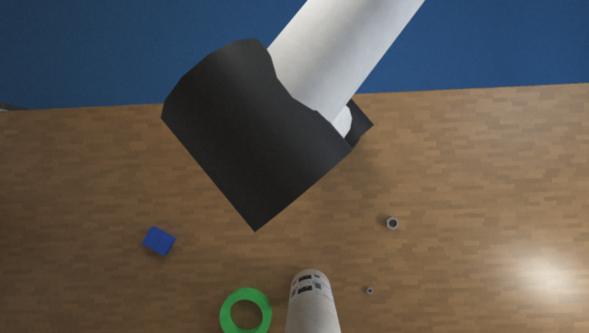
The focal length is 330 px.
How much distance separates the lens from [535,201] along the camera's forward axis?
2.387 ft

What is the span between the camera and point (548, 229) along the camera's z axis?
72.5 cm

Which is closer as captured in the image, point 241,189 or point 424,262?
point 241,189

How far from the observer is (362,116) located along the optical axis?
1.971 ft

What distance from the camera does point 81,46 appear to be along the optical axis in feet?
5.72

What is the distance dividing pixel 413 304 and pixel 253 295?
0.35m

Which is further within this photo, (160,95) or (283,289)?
(160,95)

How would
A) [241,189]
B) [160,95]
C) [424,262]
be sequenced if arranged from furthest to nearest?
[160,95]
[424,262]
[241,189]

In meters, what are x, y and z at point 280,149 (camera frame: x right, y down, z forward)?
(-0.009, -0.012, 0.226)

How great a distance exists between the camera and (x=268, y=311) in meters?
0.71

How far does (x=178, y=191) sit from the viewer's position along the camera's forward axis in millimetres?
754

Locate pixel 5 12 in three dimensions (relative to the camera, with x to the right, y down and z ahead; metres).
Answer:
(-1.528, -0.818, 1.764)

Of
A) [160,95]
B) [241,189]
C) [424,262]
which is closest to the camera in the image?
[241,189]

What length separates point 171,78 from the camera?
67.85 inches

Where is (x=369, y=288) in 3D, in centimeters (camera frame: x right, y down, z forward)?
(16.3, 26.6, 72.7)

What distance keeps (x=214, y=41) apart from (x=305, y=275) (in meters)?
1.42

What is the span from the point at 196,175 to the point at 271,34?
1.19 m

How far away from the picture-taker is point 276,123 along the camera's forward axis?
22.9 centimetres

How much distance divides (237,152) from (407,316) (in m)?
0.67

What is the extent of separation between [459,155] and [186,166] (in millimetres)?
610

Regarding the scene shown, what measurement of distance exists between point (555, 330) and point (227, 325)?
70.6 cm

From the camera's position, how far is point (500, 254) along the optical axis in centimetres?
72.6

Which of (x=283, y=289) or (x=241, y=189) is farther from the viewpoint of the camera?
(x=283, y=289)
